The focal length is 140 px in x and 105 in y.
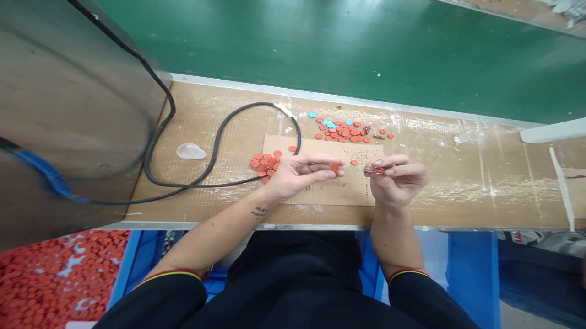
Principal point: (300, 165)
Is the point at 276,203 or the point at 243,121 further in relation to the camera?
the point at 243,121

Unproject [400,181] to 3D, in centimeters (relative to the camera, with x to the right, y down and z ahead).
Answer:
(14.5, 3.1, 20.8)

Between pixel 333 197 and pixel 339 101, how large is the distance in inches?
12.52

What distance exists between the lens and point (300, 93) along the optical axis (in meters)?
0.36

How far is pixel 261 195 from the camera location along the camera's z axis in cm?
21.6

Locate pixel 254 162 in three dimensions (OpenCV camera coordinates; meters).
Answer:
(-0.099, -0.009, 0.303)

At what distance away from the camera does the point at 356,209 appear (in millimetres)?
320

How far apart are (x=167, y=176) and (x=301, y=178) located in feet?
0.91

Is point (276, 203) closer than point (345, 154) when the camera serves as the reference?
Yes

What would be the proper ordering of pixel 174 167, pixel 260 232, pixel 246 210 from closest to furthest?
pixel 246 210 → pixel 174 167 → pixel 260 232

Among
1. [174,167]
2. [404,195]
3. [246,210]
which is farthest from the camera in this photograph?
[174,167]

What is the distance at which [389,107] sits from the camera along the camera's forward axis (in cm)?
38.7

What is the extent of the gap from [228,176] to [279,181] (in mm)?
152

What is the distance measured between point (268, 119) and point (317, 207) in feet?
0.94

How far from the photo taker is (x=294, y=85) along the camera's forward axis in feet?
1.19

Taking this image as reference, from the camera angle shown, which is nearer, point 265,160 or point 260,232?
point 265,160

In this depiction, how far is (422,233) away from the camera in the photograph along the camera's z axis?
547 mm

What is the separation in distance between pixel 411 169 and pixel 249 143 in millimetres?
294

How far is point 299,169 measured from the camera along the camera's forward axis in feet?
0.77

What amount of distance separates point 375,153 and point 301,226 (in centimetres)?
28.3

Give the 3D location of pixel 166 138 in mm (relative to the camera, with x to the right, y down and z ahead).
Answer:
(-275, -72, 292)

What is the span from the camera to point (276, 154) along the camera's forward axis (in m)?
0.31

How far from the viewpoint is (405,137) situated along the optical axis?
375 millimetres
